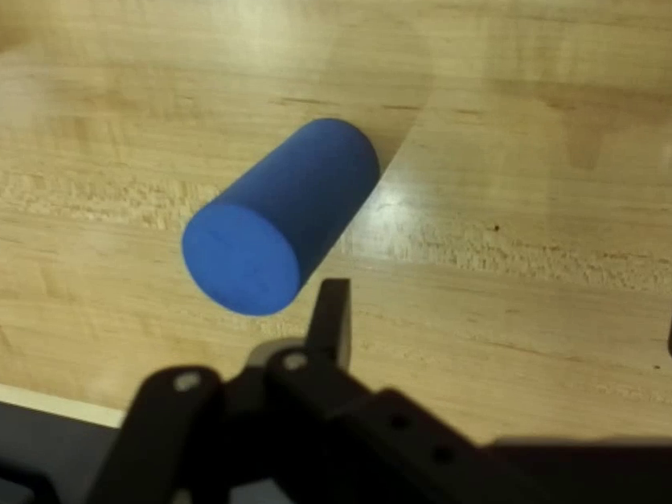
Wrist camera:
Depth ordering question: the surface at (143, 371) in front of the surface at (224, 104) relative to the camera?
no
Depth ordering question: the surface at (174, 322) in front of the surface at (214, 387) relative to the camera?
no
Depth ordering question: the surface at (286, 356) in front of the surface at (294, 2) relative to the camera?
yes
